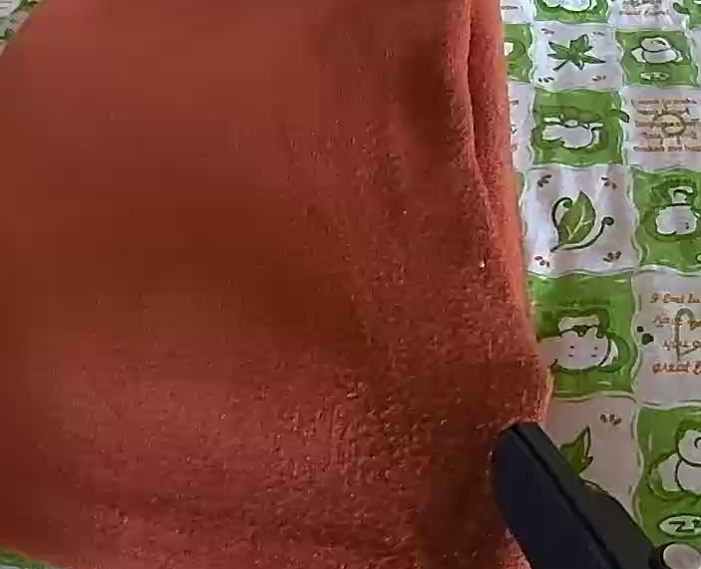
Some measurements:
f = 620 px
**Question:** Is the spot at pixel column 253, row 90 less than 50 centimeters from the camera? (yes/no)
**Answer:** Yes.

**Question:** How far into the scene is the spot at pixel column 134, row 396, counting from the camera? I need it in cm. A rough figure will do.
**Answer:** The camera is 16 centimeters from the spot at pixel column 134, row 396.

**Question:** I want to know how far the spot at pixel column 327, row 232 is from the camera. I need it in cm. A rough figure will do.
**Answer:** Somewhere near 18 centimeters.

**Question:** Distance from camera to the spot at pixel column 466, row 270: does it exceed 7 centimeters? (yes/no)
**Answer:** Yes.

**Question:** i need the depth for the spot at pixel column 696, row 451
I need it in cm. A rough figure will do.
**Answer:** 15 centimeters, roughly.

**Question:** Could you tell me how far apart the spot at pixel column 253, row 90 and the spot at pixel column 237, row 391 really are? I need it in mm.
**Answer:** 114 millimeters

